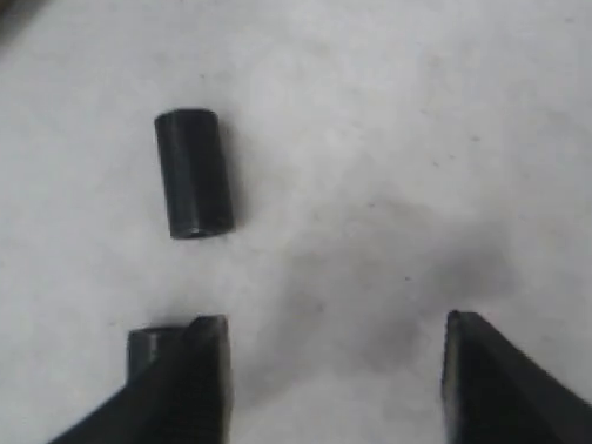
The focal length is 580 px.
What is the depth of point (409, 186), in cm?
14.8
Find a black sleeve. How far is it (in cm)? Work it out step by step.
Location: (194, 173)
Opposite edges: (185, 108), (203, 237)
Size in the image = sqrt((203 - 185)^2 + (237 - 108)^2) = 130 px
Real size ≈ 3.0 cm
Distance from the camera = focal length * real size / size in the image = 580 * 3.0 / 130 = 13.4 cm
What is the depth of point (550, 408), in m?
0.080
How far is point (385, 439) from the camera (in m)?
0.145
